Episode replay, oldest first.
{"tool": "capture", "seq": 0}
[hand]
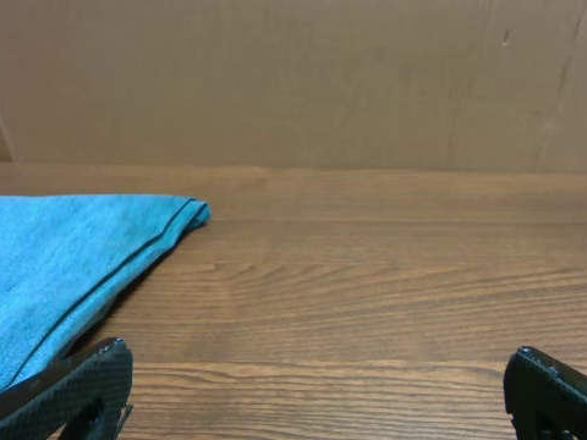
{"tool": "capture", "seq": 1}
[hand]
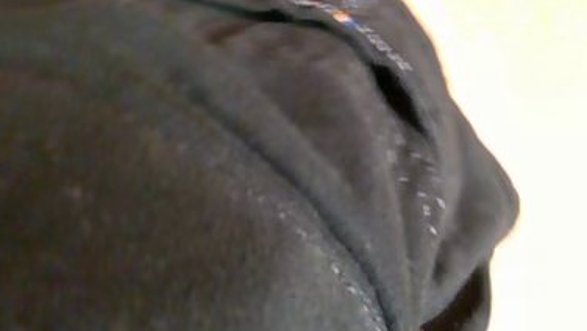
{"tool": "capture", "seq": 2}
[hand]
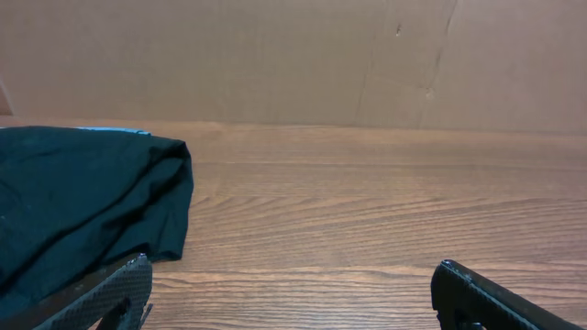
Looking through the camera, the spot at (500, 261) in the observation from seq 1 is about 44.4 centimetres away.
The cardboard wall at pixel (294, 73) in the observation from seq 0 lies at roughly 55.8 centimetres from the camera.
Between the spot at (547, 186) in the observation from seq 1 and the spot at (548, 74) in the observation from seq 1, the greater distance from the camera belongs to the spot at (547, 186) in the observation from seq 1.
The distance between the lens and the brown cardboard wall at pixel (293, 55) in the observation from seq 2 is 56.1 centimetres.
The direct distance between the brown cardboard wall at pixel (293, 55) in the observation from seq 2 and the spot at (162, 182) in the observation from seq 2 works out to 34.6 centimetres.
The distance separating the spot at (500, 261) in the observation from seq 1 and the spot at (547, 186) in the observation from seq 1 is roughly 9.9 centimetres.
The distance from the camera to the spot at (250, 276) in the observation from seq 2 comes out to 29.1 centimetres.
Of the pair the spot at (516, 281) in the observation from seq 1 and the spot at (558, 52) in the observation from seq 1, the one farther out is the spot at (516, 281) in the observation from seq 1.
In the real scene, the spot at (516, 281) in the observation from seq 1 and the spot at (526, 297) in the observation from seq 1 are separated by 2.1 centimetres, point to point.
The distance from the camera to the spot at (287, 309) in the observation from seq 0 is 35.0 centimetres.
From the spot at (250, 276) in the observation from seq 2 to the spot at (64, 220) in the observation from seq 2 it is 17.5 centimetres.
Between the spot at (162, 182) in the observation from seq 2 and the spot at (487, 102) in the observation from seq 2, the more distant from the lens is the spot at (487, 102) in the observation from seq 2.
